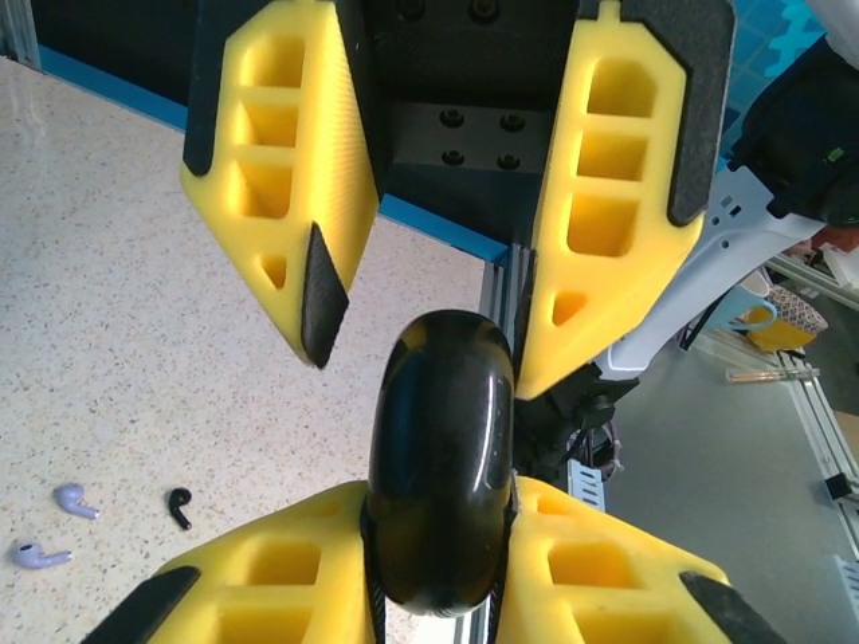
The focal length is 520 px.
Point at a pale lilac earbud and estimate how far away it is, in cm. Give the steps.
Location: (70, 495)
Endpoints: (63, 484), (84, 516)
Size in pixels = √((84 - 63)² + (516 - 484)²) = 38 px
True size ≈ 2.9 cm
Depth = focal length × true size / size in pixels = 520 × 2.9 / 38 = 39.7 cm
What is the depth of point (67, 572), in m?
0.354
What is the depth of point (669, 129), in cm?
8.4
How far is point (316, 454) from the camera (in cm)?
47.3
